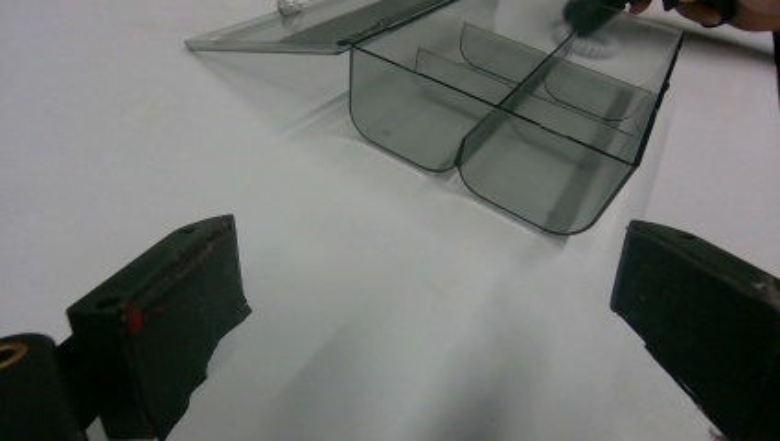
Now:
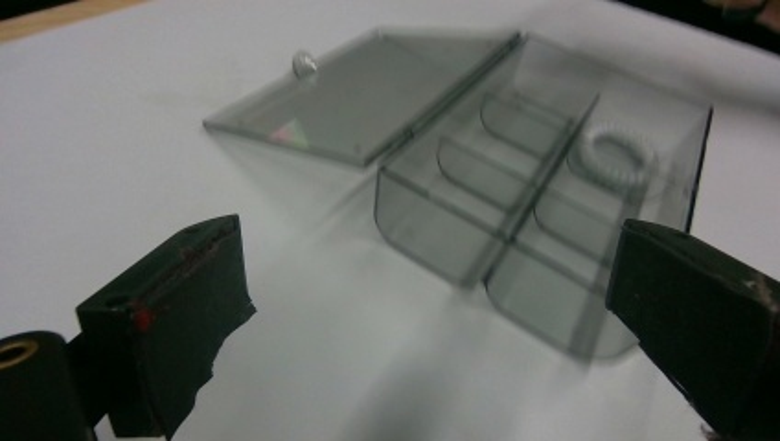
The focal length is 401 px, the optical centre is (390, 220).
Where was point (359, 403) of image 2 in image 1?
[327, 262]
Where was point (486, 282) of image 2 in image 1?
[460, 166]
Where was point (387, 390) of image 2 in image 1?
[356, 253]
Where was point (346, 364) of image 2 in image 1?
[315, 231]
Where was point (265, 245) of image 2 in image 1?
[240, 137]
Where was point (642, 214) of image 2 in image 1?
[621, 128]
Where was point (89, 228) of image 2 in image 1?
[63, 118]
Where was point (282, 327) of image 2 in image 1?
[252, 200]
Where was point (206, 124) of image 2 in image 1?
[189, 44]
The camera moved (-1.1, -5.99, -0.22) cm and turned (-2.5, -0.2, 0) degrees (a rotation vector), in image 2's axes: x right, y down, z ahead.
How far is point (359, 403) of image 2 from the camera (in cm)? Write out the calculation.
Same point in image 1: (327, 262)
Lens distortion: small
With the camera's turn undone = (327, 262) rotated by (2.5, 0.2, 0) degrees = (329, 244)
Parallax in y = 244 - 403 = -159 px
Pixels from centre = 244 - 220 = 24 px
Depth = (focal length · move down - pixels from centre · move ahead) / parallax = (401 · (-5.99) - 24 · (-0.22)) / (-159) = (-2401.99 - (-5.28)) / (-159) = -2396.71 / (-159) = 15.1 cm
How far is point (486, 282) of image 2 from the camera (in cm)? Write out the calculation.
Same point in image 1: (460, 166)
Lens distortion: small
With the camera's turn undone = (460, 166) rotated by (2.5, 0.2, 0) degrees = (462, 148)
Parallax in y = 148 - 282 = -134 px
Pixels from centre = 148 - 220 = -72 px
Depth = (focal length · move down - pixels from centre · move ahead) / parallax = (401 · (-5.99) - (-72) · (-0.22)) / (-134) = (-2401.99 - 15.84) / (-134) = -2417.83 / (-134) = 18.0 cm
